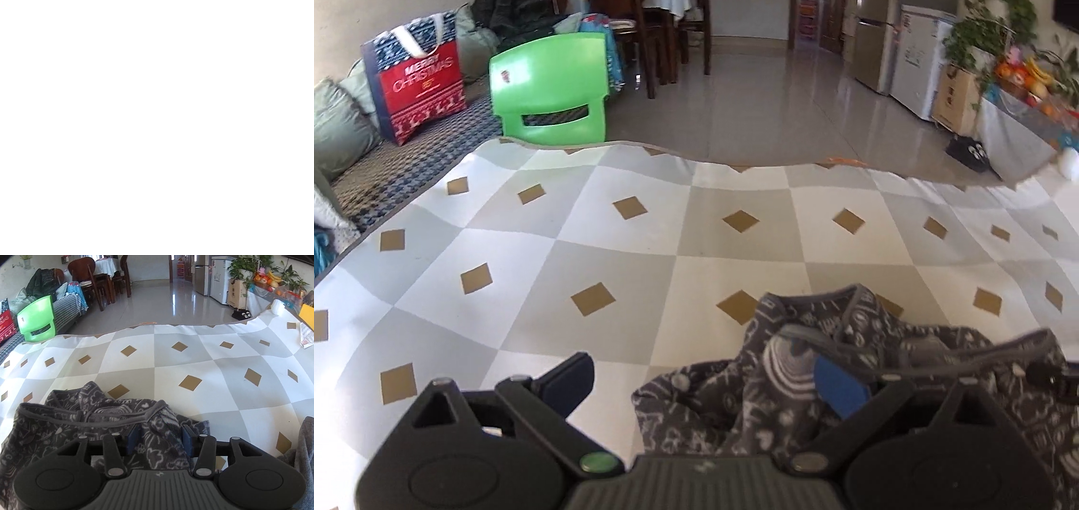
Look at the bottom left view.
How far from the camera would you say the point at (53, 364) is (centimetres)? Roughly is fine. Estimated at 49 centimeters.
How far from the camera would you say the fuzzy grey patterned garment at pixel (63, 424) is (centimetres)? Roughly is fine. Estimated at 23 centimeters.
How far from the camera would you say the point at (260, 413) is (centimetres)? Roughly is fine. Estimated at 25 centimeters.
